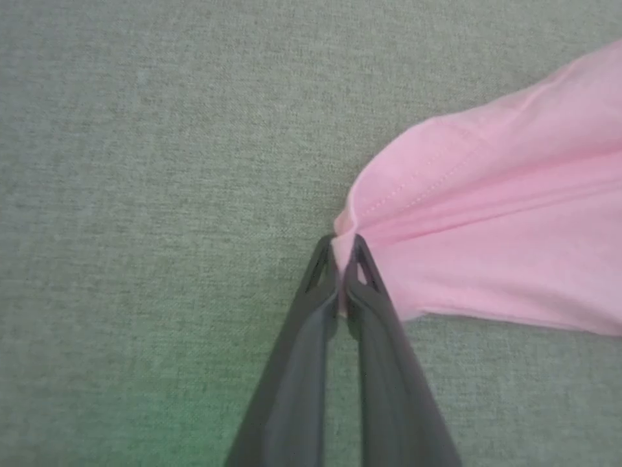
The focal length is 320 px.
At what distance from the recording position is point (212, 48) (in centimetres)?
12.7

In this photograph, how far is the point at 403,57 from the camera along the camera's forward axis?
132 millimetres

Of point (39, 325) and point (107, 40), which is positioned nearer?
point (39, 325)

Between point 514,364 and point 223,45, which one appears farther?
point 223,45

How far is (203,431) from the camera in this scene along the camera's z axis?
0.090 m

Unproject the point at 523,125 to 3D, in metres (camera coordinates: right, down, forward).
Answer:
(0.082, -0.042, 0.115)

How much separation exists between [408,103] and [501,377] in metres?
0.105

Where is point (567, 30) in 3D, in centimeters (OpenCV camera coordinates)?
(13.4, -10.6, 14.9)

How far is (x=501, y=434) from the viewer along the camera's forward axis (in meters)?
0.095

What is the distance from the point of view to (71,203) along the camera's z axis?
0.105m

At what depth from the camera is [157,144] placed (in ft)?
0.369

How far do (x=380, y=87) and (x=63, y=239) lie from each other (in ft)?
0.411

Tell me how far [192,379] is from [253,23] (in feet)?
0.454

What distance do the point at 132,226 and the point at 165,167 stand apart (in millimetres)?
22

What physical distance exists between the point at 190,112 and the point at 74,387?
0.310ft

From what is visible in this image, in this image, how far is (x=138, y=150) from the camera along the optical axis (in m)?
0.111

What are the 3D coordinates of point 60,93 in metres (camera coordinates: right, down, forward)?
(-0.093, -0.052, 0.117)

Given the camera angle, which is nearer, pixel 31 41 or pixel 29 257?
pixel 29 257

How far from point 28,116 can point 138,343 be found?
3.61 inches

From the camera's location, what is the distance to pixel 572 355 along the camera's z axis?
0.102m

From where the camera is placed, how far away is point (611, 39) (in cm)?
15.1
